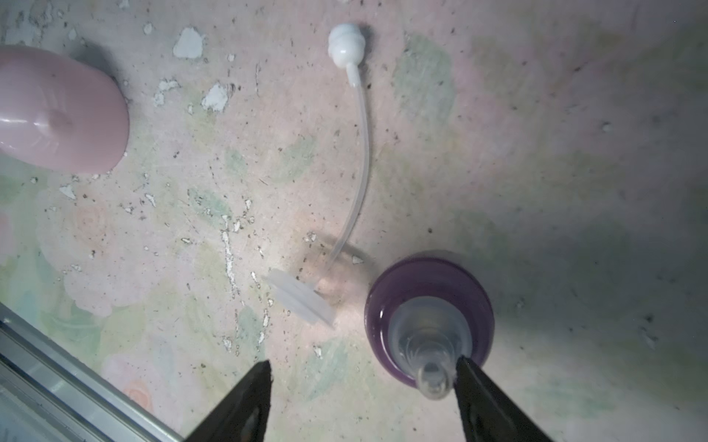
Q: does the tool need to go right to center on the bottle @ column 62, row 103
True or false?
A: False
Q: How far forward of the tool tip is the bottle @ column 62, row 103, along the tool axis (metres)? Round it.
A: About 0.09 m
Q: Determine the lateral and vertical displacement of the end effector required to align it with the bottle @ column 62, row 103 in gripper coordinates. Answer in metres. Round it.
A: 0.17 m to the left, 0.08 m up
